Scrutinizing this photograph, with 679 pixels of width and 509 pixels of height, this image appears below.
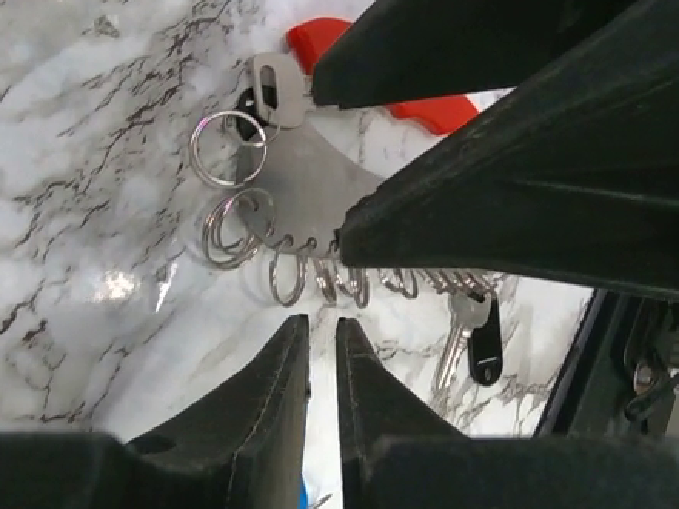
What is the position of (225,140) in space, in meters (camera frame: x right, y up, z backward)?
(-0.036, 0.036, -0.192)

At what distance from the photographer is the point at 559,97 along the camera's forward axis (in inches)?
3.85

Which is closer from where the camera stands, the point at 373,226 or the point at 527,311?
the point at 373,226

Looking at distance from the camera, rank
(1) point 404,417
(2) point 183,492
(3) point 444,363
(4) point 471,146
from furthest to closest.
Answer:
(3) point 444,363, (4) point 471,146, (1) point 404,417, (2) point 183,492

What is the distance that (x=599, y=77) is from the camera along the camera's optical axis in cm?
9.4

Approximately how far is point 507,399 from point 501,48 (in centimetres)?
20.0

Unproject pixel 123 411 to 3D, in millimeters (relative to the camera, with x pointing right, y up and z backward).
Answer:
(-60, -44, -168)

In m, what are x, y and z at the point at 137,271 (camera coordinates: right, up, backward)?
(-0.057, -0.005, -0.171)

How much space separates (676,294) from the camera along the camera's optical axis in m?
0.122

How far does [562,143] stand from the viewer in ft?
0.343

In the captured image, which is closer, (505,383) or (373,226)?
(373,226)

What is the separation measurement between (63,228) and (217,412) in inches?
3.69

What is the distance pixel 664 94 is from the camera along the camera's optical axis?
9.8cm

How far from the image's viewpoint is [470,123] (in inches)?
4.29

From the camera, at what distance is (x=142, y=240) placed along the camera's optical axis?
0.172 m

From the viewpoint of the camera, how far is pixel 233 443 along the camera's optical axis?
7.4 cm

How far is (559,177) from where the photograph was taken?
0.363 feet

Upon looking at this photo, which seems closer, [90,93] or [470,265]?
[470,265]

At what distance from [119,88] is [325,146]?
0.252 ft

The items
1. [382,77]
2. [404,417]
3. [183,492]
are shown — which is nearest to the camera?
[183,492]

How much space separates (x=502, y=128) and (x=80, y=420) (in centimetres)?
13.0

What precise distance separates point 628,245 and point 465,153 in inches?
1.82

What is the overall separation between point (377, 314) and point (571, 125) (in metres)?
0.149
